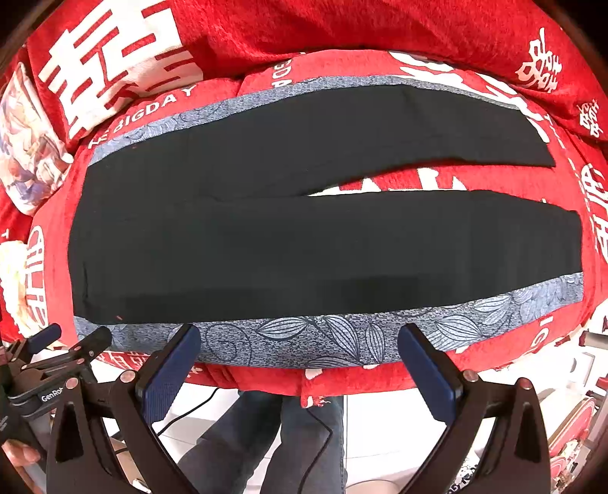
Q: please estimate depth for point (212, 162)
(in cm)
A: 25.5
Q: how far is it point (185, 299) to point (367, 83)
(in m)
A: 0.356
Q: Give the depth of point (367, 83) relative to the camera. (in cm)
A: 24.4
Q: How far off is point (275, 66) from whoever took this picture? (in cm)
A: 30.7
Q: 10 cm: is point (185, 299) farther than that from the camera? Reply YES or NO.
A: YES.
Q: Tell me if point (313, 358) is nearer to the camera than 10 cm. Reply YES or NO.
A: NO.
